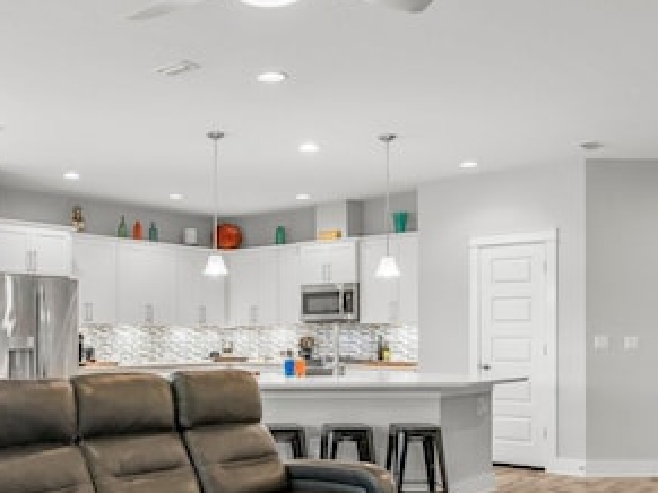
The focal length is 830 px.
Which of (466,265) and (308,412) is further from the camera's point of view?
(466,265)

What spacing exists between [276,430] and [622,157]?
3.92m

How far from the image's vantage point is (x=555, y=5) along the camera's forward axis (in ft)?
13.4

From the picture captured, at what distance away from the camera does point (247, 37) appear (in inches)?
170

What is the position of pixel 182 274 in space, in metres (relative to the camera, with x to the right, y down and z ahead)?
(-1.73, 0.33, 9.57)

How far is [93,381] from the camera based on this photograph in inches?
132

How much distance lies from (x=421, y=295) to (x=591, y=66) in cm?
371

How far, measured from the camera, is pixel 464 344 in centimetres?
802

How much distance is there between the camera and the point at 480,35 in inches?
173

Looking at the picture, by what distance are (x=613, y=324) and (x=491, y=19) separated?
4065mm

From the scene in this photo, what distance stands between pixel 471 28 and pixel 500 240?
3813 millimetres

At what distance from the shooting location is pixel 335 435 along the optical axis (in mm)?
5403

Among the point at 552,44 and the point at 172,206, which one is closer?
the point at 552,44

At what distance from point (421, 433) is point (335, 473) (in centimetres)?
171

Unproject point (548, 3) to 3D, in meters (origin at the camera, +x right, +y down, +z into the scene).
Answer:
(0.97, -1.09, 4.05)

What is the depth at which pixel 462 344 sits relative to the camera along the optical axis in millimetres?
8029

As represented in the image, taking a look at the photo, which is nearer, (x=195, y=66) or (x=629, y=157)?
(x=195, y=66)

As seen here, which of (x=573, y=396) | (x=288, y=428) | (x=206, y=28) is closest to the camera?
(x=206, y=28)

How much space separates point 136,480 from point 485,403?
12.3 ft

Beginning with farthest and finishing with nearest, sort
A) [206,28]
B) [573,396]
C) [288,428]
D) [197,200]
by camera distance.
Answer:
[197,200] → [573,396] → [288,428] → [206,28]

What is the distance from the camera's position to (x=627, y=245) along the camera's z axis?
7516mm

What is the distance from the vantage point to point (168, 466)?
341cm

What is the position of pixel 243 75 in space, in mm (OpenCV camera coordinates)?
(-515, -987, 4927)
